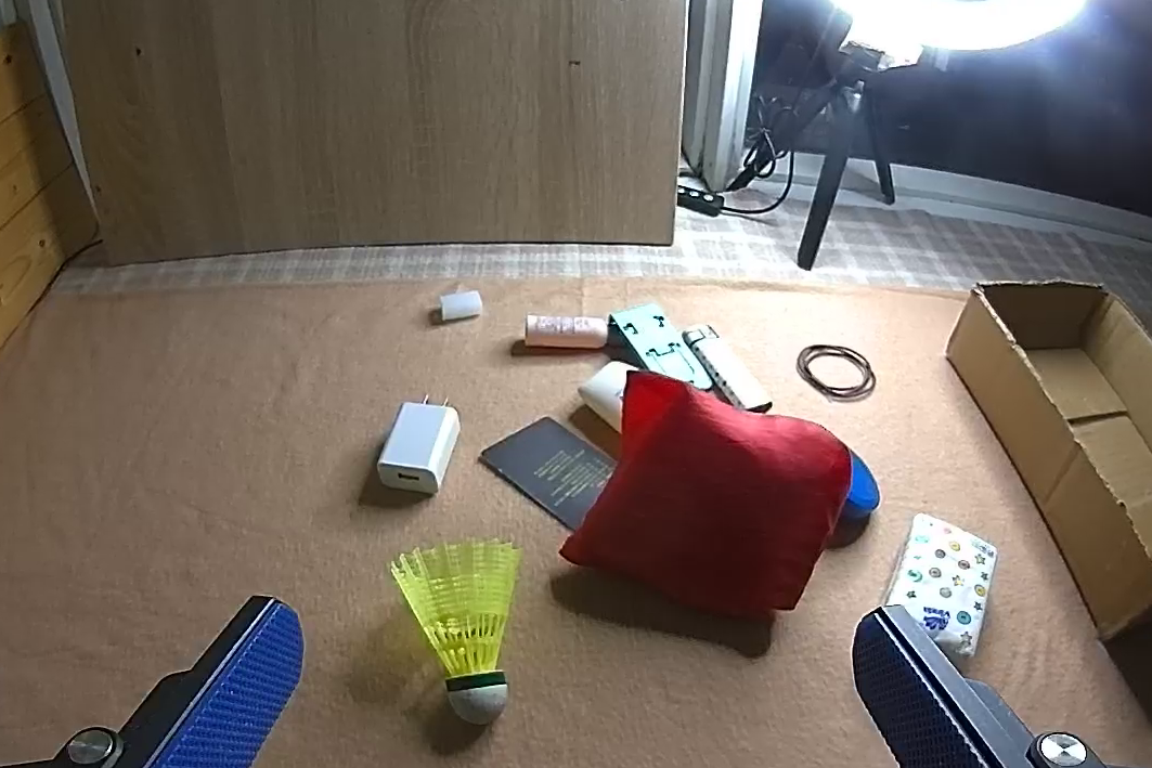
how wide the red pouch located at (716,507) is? approx. 107 mm
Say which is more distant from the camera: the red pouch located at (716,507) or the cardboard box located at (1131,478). the cardboard box
